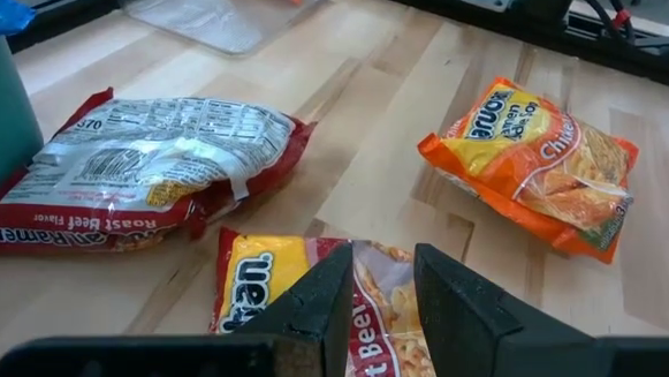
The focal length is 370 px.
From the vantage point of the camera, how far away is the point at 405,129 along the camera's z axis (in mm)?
278

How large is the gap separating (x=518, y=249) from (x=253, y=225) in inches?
6.05

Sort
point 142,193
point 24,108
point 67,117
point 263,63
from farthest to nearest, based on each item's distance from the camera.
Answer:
point 263,63 > point 67,117 > point 24,108 > point 142,193

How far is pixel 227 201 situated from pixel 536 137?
0.187m

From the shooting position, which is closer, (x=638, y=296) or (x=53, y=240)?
(x=53, y=240)

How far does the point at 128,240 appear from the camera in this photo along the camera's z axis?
178 mm

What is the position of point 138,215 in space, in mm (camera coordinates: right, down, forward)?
(-84, 11, 164)

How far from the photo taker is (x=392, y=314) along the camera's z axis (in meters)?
0.149

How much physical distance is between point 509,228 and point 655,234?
0.336 ft

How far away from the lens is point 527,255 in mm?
211

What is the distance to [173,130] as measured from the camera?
200mm

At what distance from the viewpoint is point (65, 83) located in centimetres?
27.6

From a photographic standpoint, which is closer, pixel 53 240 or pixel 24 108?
pixel 53 240

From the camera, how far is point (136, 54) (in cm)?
31.1

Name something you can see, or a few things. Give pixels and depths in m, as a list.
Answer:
- red-and-yellow roast beef packet (256, 288): 0.151 m
- red packet (141, 166): 0.174 m
- orange chicken packet (532, 156): 0.213 m

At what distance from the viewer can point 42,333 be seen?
0.535 feet

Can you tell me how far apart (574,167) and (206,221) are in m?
0.210

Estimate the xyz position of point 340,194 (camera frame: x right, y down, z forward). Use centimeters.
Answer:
(0.4, 0.4, 23.0)
